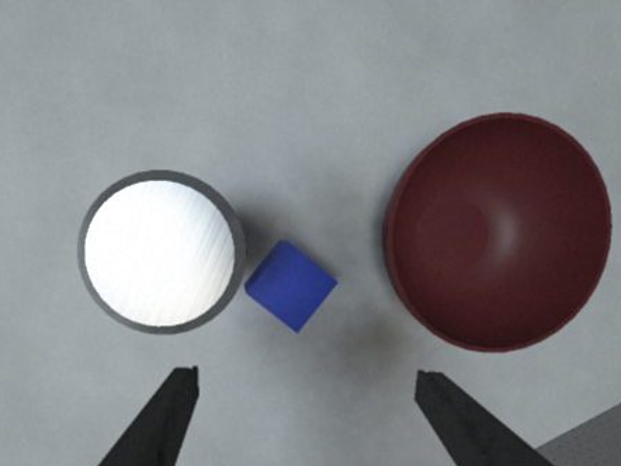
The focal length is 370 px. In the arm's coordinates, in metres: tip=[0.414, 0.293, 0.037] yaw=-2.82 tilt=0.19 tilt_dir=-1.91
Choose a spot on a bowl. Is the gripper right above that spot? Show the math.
Bowl: at (498, 232)
Going straight down, the gripper lands at: (268, 308)
Gap right in the picture ≈ 0.162 m
Gap up in the picture ≈ 0.053 m
Picture right, in the arm's axes = (cos(yaw), sin(yaw)) = (cos(-2.82), sin(-2.82)) = (-0.949, -0.316)
Picture up, in the arm's axes = (-sin(yaw), cos(yaw)) = (0.316, -0.949)
Move = gap right · picture right + gap up · picture up = 0.162 · (-0.949, -0.316) + 0.053 · (0.316, -0.949) = (-0.137, -0.101) m
Target = tip + move = (0.414, 0.293) + (-0.137, -0.101) = (0.277, 0.192) m
Length of the move = √((-0.137)² + (-0.101)²) = 0.170 m
Lined up (within 0.02 m)? 0.170 ≥ 0.02, so no
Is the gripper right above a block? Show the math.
Block: at (290, 285)
Going straight down, the gripper lands at: (268, 308)
Gap right in the picture ≈ 0.008 m
Gap up in the picture ≈ 0.021 m
Picture right, in the arm's axes = (cos(yaw), sin(yaw)) = (cos(-2.82), sin(-2.82)) = (-0.949, -0.316)
Picture up, in the arm's axes = (-sin(yaw), cos(yaw)) = (0.316, -0.949)
Move = gap right · picture right + gap up · picture up = 0.008 · (-0.949, -0.316) + 0.021 · (0.316, -0.949) = (-0.001, -0.022) m
Target = tip + move = (0.414, 0.293) + (-0.001, -0.022) = (0.413, 0.271) m
Length of the move = √((-0.001)² + (-0.022)²) = 0.022 m
Lined up (within 0.02 m)? 0.022 ≥ 0.02, so no
